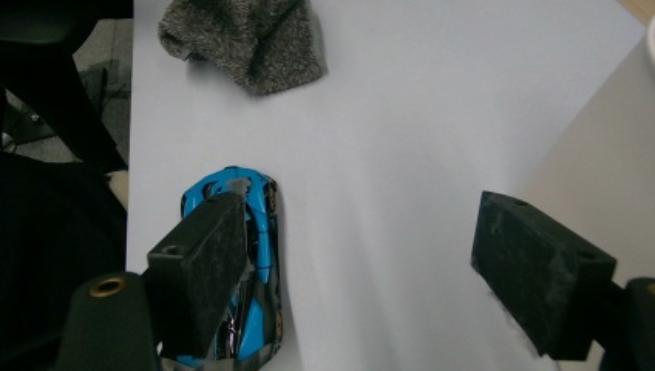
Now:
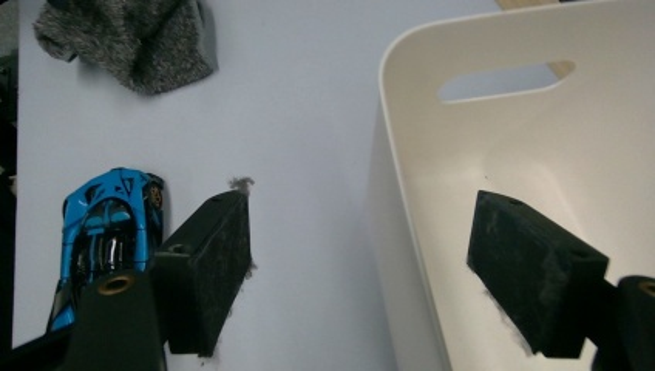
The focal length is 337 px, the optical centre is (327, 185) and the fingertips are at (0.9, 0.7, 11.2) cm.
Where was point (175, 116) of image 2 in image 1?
[285, 118]
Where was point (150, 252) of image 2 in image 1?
[273, 258]
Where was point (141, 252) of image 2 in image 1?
[264, 257]
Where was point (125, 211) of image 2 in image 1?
[245, 211]
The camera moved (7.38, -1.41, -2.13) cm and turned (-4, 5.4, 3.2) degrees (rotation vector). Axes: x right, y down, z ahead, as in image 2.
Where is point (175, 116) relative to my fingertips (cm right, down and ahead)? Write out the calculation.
In image 1: (285, 118)
Lens distortion: small
Without the rotation = (285, 118) rotated by (4, -5.4, -3.2) degrees = (247, 95)
Parallax in x = 247 - 175 = 72 px
Pixels from centre = 247 - 327 = -80 px
Depth = (focal length × move right - pixels from centre × move ahead) / parallax = (337 × 7.38 - (-80) × (-2.13)) / 72 = (2487.06 - 170.4) / 72 = 2316.66 / 72 = 32.2 cm
Right of the camera = (x - centre x) × depth / focal length = (175 - 327) × 32.2 / 337 = -14.5 cm
Down from the camera = (y - centre y) × depth / focal length = (116 - 185) × 32.2 / 337 = -6.6 cm
Offset = (right, down, depth) - fingertips = (-14.5, -6.6, 32.2) - (0.9, 0.7, 11.2) = (-15.4, -7.3, 21.0) cm
Would the fingertips close on that exact spot? no
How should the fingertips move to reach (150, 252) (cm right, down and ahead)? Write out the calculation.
In image 1: (273, 258)
Lens distortion: small
Without the rotation = (273, 258) rotated by (4, -5.4, -3.2) degrees = (244, 239)
Parallax in x = 244 - 150 = 94 px
Pixels from centre = 244 - 327 = -83 px
Depth = (focal length × move right - pixels from centre × move ahead) / parallax = (337 × 7.38 - (-83) × (-2.13)) / 94 = (2487.06 - 176.79) / 94 = 2310.27 / 94 = 24.6 cm
Right of the camera = (x - centre x) × depth / focal length = (150 - 327) × 24.6 / 337 = -12.9 cm
Down from the camera = (y - centre y) × depth / focal length = (252 - 185) × 24.6 / 337 = 4.9 cm
Offset = (right, down, depth) - fingertips = (-12.9, 4.9, 24.6) - (0.9, 0.7, 11.2) = (-13.8, 4.2, 13.4) cm
Would the fingertips close on that exact spot? no
